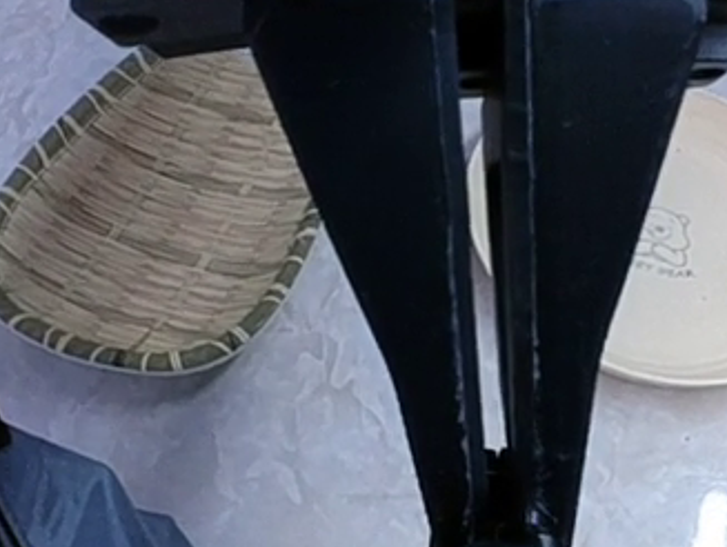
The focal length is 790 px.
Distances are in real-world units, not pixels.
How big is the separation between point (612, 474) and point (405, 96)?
0.28 m

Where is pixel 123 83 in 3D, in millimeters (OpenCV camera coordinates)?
(-138, -104, 422)

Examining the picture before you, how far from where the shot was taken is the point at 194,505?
12.40 inches

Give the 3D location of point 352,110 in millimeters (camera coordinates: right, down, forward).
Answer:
(-1, -16, 78)

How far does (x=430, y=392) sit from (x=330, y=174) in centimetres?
2.6

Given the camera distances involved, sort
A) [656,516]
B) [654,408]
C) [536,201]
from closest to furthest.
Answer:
[536,201] → [656,516] → [654,408]

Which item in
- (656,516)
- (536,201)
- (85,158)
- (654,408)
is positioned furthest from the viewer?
(85,158)

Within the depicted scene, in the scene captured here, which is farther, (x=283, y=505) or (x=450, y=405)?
(x=283, y=505)

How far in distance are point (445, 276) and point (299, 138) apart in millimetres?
21

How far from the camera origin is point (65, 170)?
39.5 cm

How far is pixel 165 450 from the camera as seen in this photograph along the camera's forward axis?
32.9 cm

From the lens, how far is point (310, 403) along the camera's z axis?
1.118 feet

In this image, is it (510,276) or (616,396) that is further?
(616,396)

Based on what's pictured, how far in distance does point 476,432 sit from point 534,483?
0.01m

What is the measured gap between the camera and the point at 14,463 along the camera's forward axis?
22.4cm

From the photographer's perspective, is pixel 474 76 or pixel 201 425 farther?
pixel 201 425

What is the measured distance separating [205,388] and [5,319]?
0.10 m

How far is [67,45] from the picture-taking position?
496 mm

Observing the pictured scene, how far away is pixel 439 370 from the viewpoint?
0.09 m

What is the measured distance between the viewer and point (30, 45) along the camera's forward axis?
0.50 metres

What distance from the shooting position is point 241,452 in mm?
328

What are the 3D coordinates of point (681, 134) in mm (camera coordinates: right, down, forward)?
(180, -80, 418)

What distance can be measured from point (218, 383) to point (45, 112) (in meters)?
0.23
